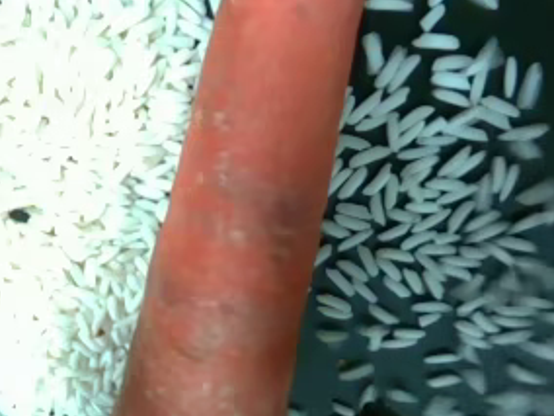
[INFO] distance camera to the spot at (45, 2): 10.1 centimeters
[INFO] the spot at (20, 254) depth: 12.1 centimeters
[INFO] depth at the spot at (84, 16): 10.2 centimeters
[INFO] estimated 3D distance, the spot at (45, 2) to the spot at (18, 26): 0.6 centimeters
